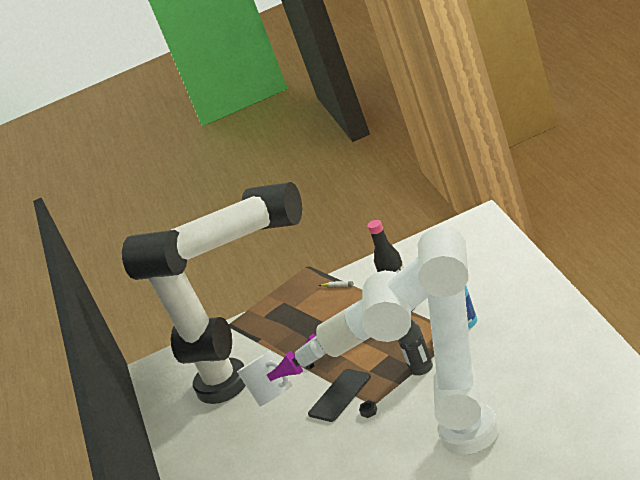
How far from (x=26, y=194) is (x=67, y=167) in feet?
0.803

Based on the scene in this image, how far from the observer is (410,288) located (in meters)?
2.327

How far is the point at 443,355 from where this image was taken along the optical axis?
7.959ft

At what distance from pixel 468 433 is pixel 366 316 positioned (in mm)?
364

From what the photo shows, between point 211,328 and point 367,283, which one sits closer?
point 367,283

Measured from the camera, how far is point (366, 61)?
20.715 ft

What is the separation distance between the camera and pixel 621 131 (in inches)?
198.53

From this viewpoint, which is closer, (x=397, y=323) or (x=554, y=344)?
(x=397, y=323)

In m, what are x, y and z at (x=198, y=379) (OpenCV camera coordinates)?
(-0.271, 0.311, 2.953)

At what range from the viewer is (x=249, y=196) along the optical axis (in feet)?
9.396

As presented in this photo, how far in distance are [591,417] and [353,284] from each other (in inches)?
31.27

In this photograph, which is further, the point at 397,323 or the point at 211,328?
the point at 211,328

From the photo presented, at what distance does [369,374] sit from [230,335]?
1.073ft

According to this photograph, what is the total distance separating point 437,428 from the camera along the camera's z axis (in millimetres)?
2613

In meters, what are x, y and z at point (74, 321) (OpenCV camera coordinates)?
(-0.465, 0.154, 2.509)

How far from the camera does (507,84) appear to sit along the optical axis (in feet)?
16.676

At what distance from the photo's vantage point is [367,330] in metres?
2.342
